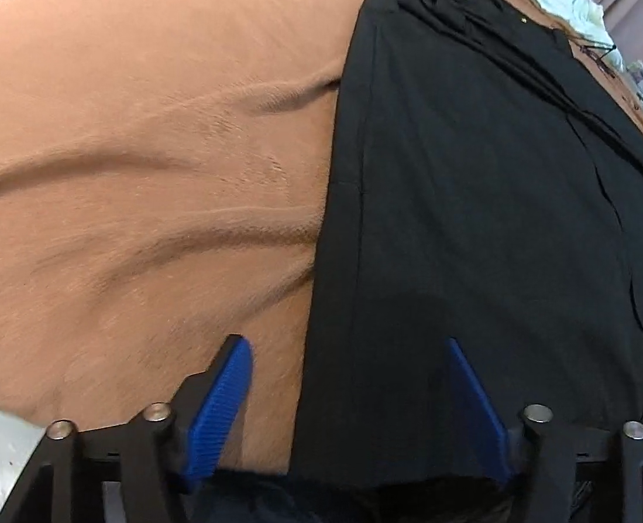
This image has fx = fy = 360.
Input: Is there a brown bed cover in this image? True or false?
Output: true
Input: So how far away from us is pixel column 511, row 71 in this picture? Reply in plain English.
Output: About 305 millimeters from the camera.
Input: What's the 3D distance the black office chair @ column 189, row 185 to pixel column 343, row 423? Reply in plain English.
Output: I'd need a view that shows the black office chair, and this one doesn't.
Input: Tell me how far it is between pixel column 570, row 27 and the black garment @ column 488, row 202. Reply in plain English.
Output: 1016 millimeters
